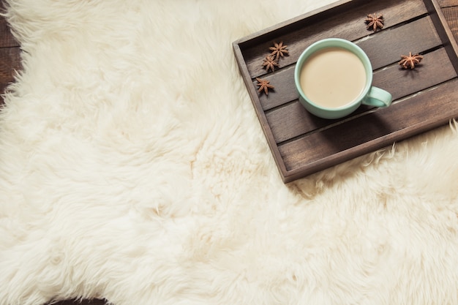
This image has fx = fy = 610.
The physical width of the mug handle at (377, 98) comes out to 2.4 centimeters.
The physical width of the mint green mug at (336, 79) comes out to 10.7 centimeters.
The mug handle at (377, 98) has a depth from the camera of 78.8 centimeters.
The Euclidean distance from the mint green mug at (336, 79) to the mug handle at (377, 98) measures 6.0 centimeters.
